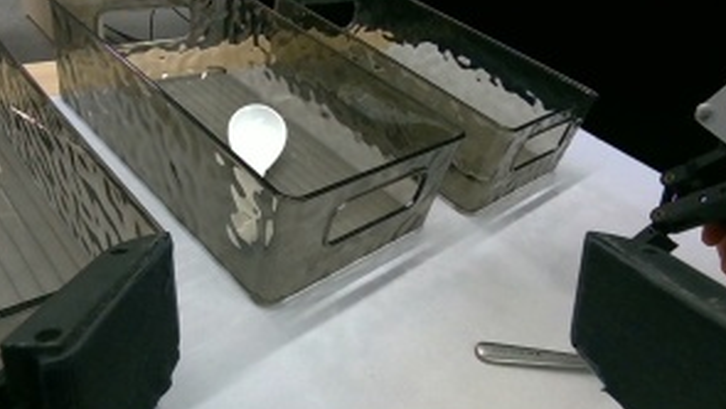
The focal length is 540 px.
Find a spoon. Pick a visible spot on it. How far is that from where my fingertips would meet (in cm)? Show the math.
Where the fingertips would meet: at (380, 260), depth ≈ 11.4 cm
Spoon: at (257, 121), depth ≈ 39.4 cm
Forward = object depth - fingertip depth = 39.4 - 11.4 = 28.0 cm
Right of the fingertips ≈ -6.7 cm
Down from the fingertips ≈ -8.3 cm
Straight-line distance = √(forward² + right² + down²) = √(28.0² + (-6.7)² + (-8.3)²) = 30.0 cm
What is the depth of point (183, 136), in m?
0.287
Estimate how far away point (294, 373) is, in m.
0.263
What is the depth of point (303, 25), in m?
0.467
